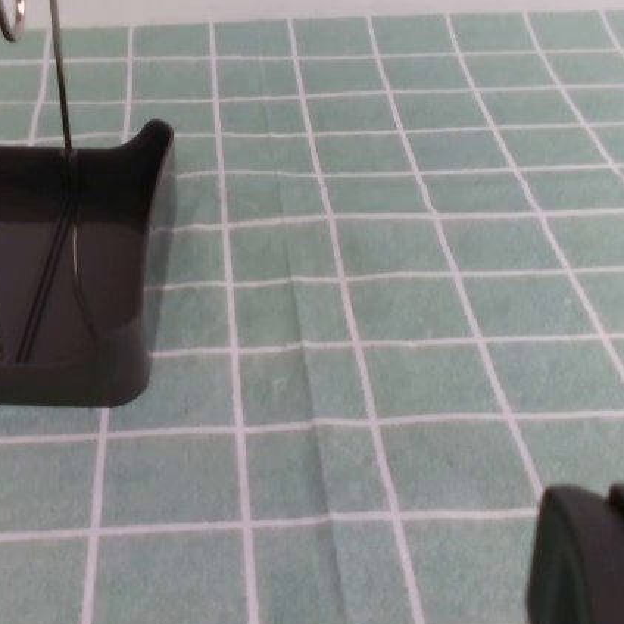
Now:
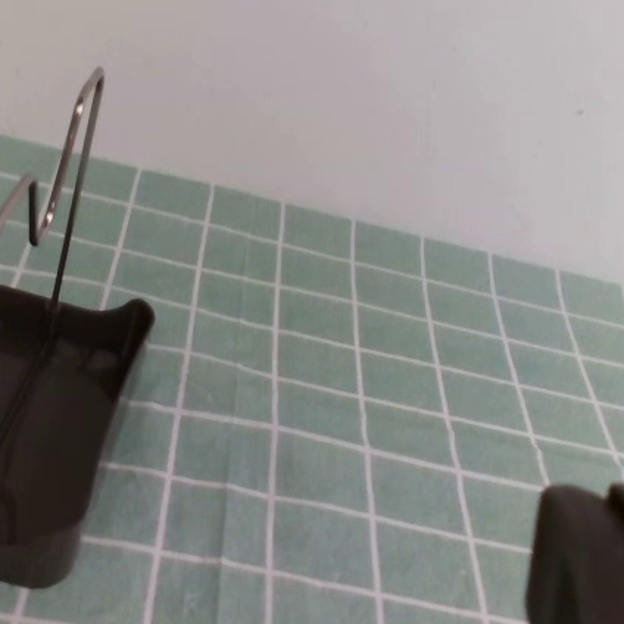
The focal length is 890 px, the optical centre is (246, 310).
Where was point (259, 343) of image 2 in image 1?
[295, 149]
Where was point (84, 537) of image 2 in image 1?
[154, 354]
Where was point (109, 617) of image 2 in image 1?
[198, 415]
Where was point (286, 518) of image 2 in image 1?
[363, 294]
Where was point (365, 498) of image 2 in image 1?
[444, 259]
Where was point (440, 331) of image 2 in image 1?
[488, 96]
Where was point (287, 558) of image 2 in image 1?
[373, 328]
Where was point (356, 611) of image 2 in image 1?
[459, 359]
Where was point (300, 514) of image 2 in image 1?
[377, 287]
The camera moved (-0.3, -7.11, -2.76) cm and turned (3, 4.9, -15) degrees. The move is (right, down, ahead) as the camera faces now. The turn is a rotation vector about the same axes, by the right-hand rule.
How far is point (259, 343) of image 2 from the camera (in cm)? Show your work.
Same point in image 1: (295, 149)
Lens distortion: small
Without the rotation = (295, 149) rotated by (-3, -4.9, 15) degrees = (253, 205)
Parallax in y = 205 - 343 = -138 px
Pixels from centre = 205 - 310 = -105 px
Depth = (focal length * move down - pixels from centre * move ahead) / parallax = (890 * (-7.11) - (-105) * (-2.76)) / (-138) = (-6327.9 - 289.8) / (-138) = -6617.7 / (-138) = 48.0 cm
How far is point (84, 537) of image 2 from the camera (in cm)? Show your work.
Same point in image 1: (154, 354)
Lens distortion: small
Without the rotation = (154, 354) rotated by (-3, -4.9, 15) degrees = (62, 365)
Parallax in y = 365 - 537 = -172 px
Pixels from centre = 365 - 310 = 55 px
Depth = (focal length * move down - pixels from centre * move ahead) / parallax = (890 * (-7.11) - 55 * (-2.76)) / (-172) = (-6327.9 - (-151.8)) / (-172) = -6176.1 / (-172) = 35.9 cm
